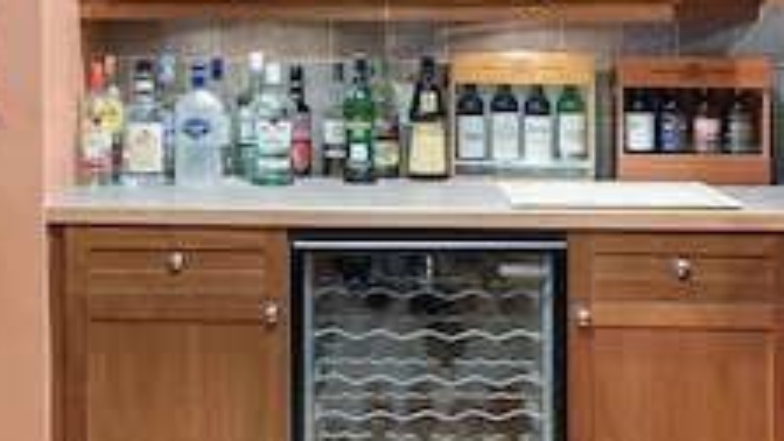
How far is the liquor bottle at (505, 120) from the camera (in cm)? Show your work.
Edges: (504, 82), (507, 166)
True size: about 22.7 cm
Size in pixels = sqrt((507 - 504)^2 + (166 - 82)^2) = 84 px
Focal length: about 1300 px
Depth = focal length * true size / size in pixels = 1300 * 22.7 / 84 = 351.3 cm
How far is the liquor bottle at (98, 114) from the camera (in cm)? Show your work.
Edges: (103, 60), (98, 183)
True size: about 31.2 cm
Size in pixels = sqrt((103 - 98)^2 + (183 - 60)^2) = 123 px
Depth = focal length * true size / size in pixels = 1300 * 31.2 / 123 = 329.8 cm
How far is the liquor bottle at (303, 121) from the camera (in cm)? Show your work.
Edges: (299, 65), (305, 177)
True size: about 29.7 cm
Size in pixels = sqrt((305 - 299)^2 + (177 - 65)^2) = 112 px
Depth = focal length * true size / size in pixels = 1300 * 29.7 / 112 = 344.7 cm
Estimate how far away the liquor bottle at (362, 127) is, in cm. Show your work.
Edges: (361, 56), (360, 183)
True size: about 33.2 cm
Size in pixels = sqrt((361 - 360)^2 + (183 - 56)^2) = 127 px
Depth = focal length * true size / size in pixels = 1300 * 33.2 / 127 = 339.8 cm
